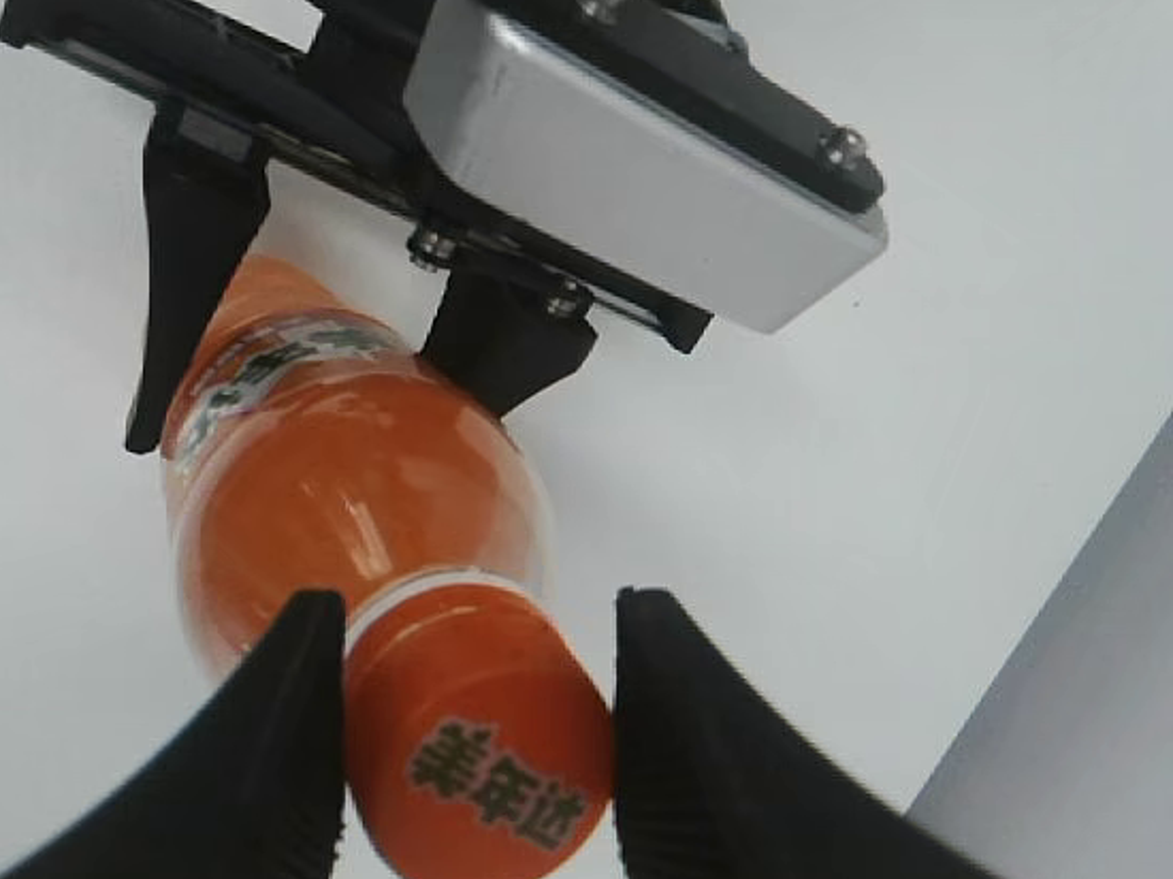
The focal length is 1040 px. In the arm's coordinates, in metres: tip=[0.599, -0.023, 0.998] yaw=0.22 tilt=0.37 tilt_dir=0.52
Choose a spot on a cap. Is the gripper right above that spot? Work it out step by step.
Cap: pixel (480, 766)
Where the gripper would land: (485, 677)
Error right in the picture: about -0.007 m
Error up in the picture: about 0.000 m
Picture right, in the arm's axes = (cos(yaw), sin(yaw)) = (cos(0.22), sin(0.22)) = (0.976, 0.218)
Picture up, in the arm's axes = (-sin(yaw), cos(yaw)) = (-0.218, 0.976)
Move = error right * picture right + error up * picture up = -0.007 * (0.976, 0.218) + 0.000 * (-0.218, 0.976) = (-0.007, -0.002) m
Target = tip + move = (0.599, -0.023) + (-0.007, -0.002) = (0.592, -0.025) m
Distance to move = sqrt((-0.007)^2 + (-0.002)^2) = 0.007 m
Lined up (within 0.02 m)? 0.007 < 0.02, so yes
